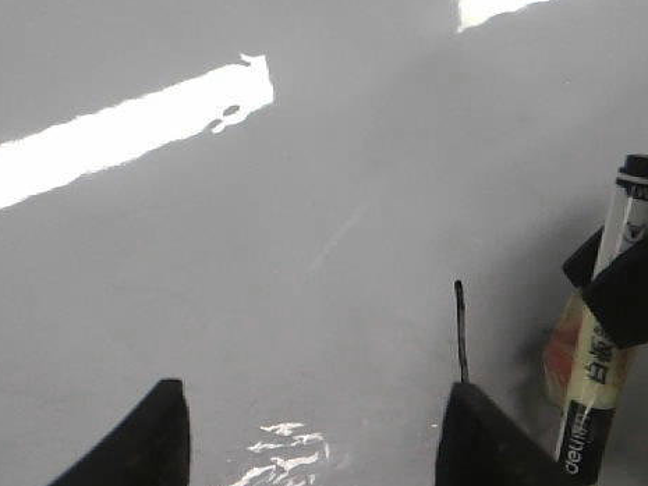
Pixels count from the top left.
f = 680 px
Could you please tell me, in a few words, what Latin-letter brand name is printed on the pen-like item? The word "deli"
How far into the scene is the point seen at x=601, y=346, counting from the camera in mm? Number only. 218
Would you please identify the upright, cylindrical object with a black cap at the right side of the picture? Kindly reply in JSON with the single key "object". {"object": "whiteboard marker"}
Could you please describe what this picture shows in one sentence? A glossy grey surface with bright reflections is seen from a gripper's camera, with a labelled whiteboard marker, a black object and a reddish-orange item at the right, and a thin black line or stick near the lower middle.
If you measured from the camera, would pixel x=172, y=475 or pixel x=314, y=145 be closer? pixel x=172, y=475
